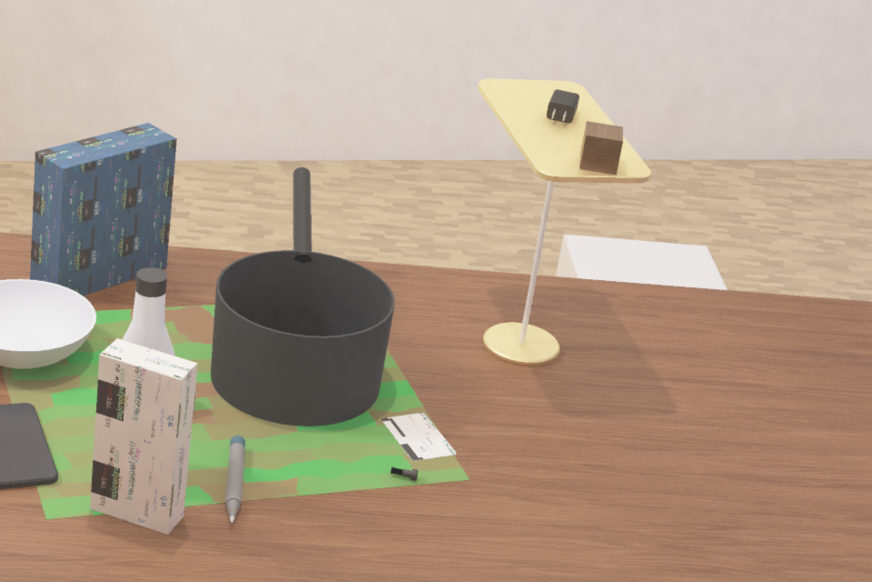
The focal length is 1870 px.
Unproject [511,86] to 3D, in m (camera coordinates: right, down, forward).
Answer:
(0.090, -0.243, 2.225)

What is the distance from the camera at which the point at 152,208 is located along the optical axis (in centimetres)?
226.3

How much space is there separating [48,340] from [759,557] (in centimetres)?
83.1

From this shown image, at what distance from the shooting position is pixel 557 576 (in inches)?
73.89

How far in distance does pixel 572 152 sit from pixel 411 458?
0.384 metres

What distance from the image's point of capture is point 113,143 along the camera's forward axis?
2.207m

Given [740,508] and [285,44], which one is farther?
[285,44]

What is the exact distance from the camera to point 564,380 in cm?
222.3

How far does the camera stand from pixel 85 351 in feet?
6.984

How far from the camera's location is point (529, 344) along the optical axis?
2272mm

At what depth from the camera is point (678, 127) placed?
5099mm

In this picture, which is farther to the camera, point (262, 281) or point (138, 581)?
point (262, 281)

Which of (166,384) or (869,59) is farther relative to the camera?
(869,59)

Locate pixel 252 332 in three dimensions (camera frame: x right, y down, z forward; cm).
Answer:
(-19.7, 4.4, 201.0)

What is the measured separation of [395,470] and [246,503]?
0.171 metres

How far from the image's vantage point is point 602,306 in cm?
240.1

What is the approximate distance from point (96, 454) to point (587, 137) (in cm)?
62.3
